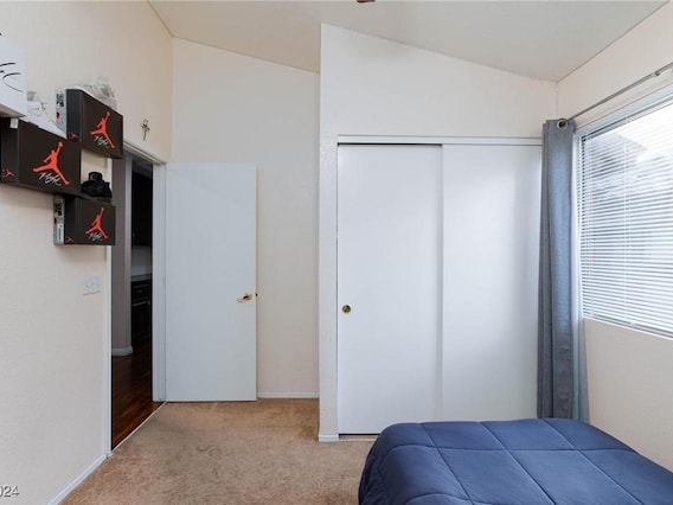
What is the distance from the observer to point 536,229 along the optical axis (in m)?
2.58

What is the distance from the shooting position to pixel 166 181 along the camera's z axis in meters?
3.13

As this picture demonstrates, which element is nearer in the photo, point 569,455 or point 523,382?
point 569,455

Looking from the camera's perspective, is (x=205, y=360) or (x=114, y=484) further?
(x=205, y=360)

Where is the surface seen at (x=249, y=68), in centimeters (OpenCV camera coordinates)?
(-80, -169, 327)

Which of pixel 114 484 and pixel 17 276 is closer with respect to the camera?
pixel 17 276

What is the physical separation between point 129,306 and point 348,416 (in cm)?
334

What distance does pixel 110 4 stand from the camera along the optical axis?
2.26 m

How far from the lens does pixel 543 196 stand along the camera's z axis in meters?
2.40

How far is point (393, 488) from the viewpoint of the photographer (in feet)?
4.12

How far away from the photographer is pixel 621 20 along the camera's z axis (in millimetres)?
1892

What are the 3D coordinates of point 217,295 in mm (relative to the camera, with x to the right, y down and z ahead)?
(-1061, 385, 3160)

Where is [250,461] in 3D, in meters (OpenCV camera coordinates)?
(-0.54, 1.31, 2.23)

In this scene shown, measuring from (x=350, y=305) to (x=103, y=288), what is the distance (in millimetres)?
1617

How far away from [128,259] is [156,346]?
1810 millimetres

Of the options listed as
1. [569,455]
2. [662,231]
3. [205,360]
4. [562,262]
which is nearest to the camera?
[569,455]

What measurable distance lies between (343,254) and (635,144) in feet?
5.88

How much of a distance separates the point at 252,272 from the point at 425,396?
1.74 meters

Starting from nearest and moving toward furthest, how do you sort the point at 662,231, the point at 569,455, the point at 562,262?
the point at 569,455, the point at 662,231, the point at 562,262

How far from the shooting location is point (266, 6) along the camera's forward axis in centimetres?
246

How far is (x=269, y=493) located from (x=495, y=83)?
9.80ft

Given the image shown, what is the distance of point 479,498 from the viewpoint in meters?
1.14

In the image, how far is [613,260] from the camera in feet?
6.88
